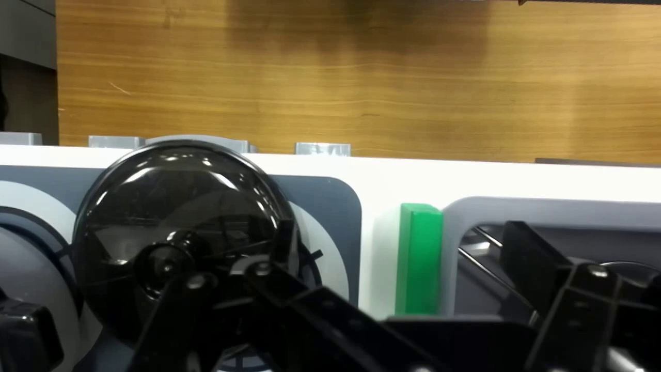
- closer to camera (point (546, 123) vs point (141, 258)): Point (141, 258)
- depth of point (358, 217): 0.202m
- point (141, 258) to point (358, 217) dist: 0.107m
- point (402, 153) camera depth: 0.715m
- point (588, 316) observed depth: 0.088m
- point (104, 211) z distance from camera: 0.193m
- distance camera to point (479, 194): 0.202m
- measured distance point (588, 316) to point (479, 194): 0.118m
